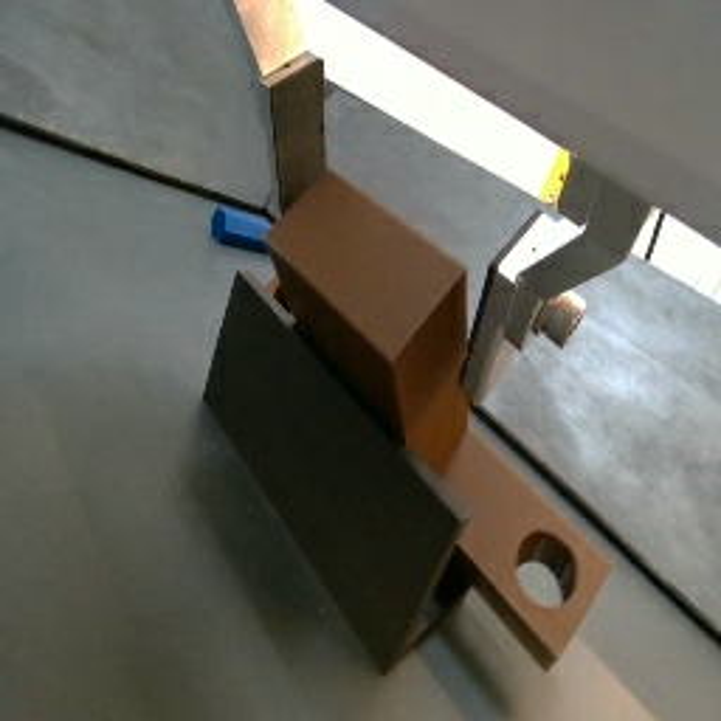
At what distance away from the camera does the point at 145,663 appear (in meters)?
0.108

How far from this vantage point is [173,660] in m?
0.112

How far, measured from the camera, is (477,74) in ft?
0.227

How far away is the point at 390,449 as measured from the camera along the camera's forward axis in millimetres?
137

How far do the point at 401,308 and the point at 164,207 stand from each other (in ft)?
1.079

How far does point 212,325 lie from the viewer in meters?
0.259

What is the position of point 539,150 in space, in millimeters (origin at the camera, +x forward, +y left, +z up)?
(565, -242, 206)

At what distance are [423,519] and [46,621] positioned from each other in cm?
9.8

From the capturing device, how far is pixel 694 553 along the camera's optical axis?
286mm

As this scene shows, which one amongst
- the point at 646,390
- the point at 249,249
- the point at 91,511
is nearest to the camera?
the point at 91,511

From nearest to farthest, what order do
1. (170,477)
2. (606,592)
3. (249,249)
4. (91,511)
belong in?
(91,511) → (170,477) → (606,592) → (249,249)

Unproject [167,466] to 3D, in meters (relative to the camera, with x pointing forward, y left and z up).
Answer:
(0.160, 0.067, -0.028)

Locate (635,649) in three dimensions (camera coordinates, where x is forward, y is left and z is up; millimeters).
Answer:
(218, -142, -107)

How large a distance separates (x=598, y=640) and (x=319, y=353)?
0.565ft

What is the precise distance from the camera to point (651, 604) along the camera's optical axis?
0.264 m

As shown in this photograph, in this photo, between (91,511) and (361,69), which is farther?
(361,69)

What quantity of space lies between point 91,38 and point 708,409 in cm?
55.2

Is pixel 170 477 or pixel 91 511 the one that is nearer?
pixel 91 511

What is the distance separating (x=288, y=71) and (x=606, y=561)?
0.520 feet

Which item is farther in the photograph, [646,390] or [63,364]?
[646,390]

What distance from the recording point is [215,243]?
0.374 meters

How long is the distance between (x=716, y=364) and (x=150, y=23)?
1.804ft

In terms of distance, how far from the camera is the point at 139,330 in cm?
21.7
